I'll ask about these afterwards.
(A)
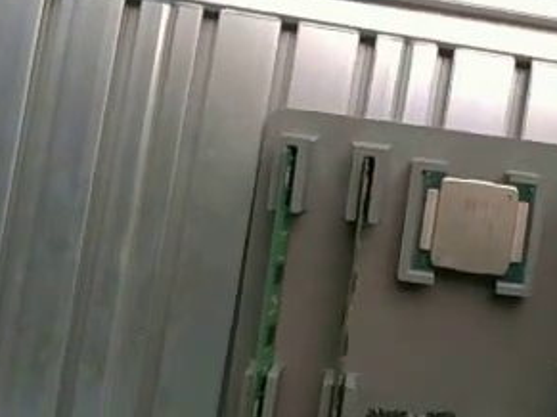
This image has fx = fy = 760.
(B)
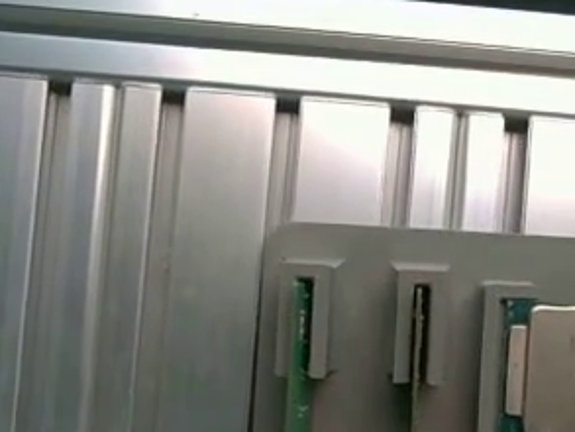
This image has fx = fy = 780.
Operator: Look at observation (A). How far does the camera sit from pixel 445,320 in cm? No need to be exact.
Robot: 37 centimeters
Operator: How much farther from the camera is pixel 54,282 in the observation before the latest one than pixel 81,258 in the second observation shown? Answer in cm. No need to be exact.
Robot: 11 centimeters
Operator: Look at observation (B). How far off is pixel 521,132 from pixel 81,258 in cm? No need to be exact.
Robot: 16 centimeters
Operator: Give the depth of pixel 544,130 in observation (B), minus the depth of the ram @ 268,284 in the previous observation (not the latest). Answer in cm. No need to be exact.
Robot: -9 centimeters
